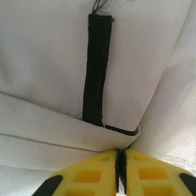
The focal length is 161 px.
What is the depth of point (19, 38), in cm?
6.5
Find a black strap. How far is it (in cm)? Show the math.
Pixel: (96, 65)
Edge pixels: (90, 123), (101, 15)
Size in pixels = sqrt((101 - 90)^2 + (123 - 15)^2) = 109 px
True size ≈ 5.0 cm
Distance from the camera = focal length * true size / size in pixels = 161 * 5.0 / 109 = 7.4 cm
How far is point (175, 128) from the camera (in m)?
0.097
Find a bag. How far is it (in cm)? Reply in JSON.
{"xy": [49, 73], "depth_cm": 7.1}
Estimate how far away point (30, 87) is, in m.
0.070
